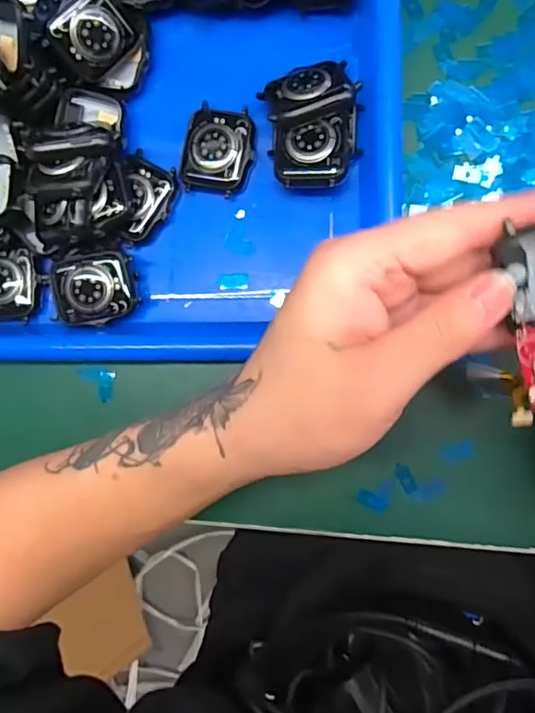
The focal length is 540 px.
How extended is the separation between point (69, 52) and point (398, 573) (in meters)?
0.381

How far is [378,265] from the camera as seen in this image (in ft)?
0.570

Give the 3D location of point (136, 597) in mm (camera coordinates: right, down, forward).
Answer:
(-236, 439, 1031)

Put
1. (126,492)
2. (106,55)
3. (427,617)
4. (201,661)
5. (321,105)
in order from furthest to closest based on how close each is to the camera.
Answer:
(201,661) → (427,617) → (106,55) → (321,105) → (126,492)

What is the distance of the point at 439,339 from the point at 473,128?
157 mm

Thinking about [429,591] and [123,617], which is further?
[123,617]

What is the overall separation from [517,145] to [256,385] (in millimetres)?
195

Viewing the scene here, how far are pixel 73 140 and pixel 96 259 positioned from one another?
0.198ft

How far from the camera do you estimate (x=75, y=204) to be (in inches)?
10.86

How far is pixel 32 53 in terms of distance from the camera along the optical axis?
0.271 meters

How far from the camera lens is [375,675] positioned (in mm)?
350

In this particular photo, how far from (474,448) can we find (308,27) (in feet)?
0.807

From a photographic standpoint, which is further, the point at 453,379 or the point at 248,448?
the point at 453,379

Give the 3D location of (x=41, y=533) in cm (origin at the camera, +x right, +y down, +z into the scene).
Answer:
(-9.8, 7.7, 24.7)

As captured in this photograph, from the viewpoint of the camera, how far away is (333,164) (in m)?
0.260

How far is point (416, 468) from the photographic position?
279mm

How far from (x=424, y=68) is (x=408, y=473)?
8.46 inches

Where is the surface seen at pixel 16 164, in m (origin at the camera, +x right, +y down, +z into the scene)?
(-0.130, -0.100, 0.282)

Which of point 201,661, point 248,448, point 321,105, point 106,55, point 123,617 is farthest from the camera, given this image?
point 123,617

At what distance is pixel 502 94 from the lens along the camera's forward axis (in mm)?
267

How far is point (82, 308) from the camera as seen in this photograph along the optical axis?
0.950 feet

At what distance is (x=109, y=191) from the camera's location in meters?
0.281

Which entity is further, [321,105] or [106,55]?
[106,55]
